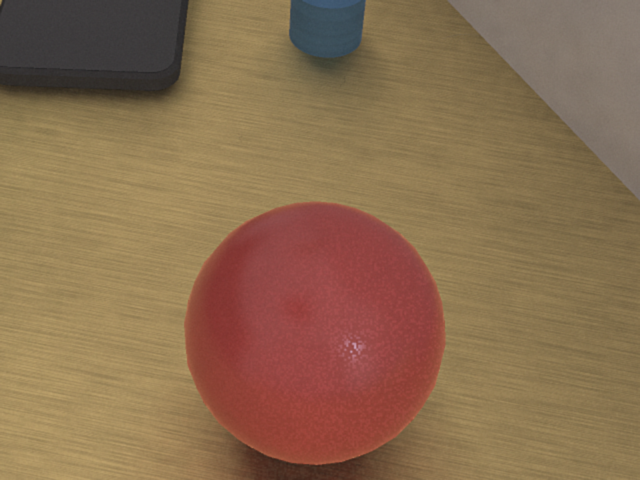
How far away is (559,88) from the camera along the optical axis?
1.262ft

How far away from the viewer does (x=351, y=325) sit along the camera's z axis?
0.239 m

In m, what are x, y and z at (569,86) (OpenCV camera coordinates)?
(0.090, -0.055, 0.379)

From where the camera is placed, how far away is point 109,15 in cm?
40.2

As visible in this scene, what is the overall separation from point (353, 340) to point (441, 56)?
7.88 inches

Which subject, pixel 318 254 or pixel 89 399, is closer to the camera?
pixel 318 254

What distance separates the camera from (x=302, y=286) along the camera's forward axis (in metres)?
0.240

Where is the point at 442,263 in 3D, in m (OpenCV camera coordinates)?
(0.039, 0.007, 0.336)

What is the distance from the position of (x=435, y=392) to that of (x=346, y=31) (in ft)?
0.520

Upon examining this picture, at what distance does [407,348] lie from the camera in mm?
246

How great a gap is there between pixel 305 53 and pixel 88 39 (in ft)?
0.268

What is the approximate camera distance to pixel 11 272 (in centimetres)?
32.2

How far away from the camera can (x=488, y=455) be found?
288 mm

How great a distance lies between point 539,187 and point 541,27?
0.063 meters

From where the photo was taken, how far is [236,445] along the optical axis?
0.285 meters

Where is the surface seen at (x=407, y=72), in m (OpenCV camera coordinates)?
(0.033, -0.064, 0.403)

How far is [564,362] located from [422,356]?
78mm

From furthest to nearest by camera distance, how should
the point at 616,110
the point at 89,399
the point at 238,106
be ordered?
the point at 238,106 > the point at 616,110 > the point at 89,399

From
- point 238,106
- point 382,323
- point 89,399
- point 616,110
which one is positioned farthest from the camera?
point 238,106

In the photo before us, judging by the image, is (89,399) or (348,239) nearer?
(348,239)

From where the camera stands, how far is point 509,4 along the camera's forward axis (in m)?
0.398

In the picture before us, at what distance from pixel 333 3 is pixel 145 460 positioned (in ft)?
0.627
